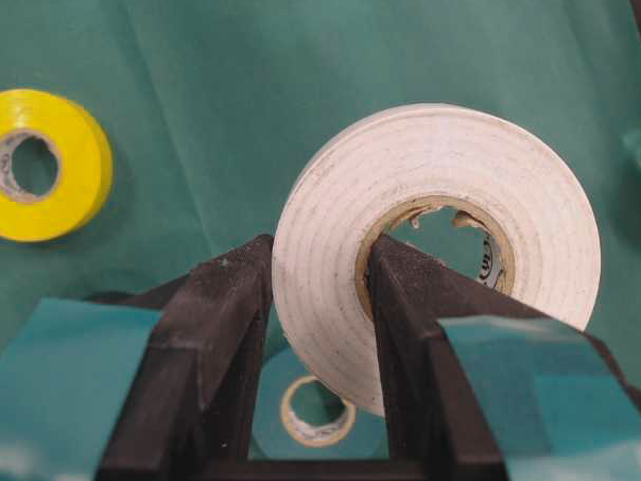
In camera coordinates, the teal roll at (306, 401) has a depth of 36 centimetres.
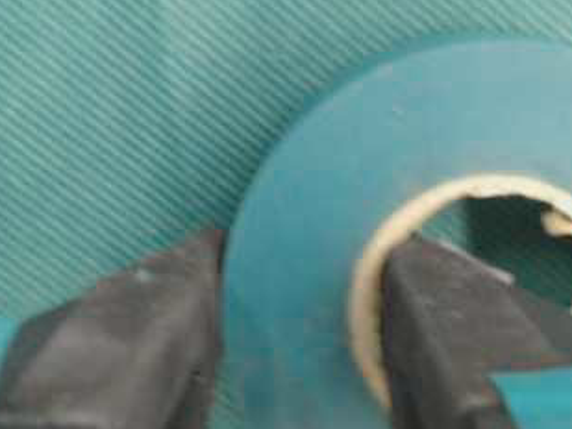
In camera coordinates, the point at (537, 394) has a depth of 9 centimetres.
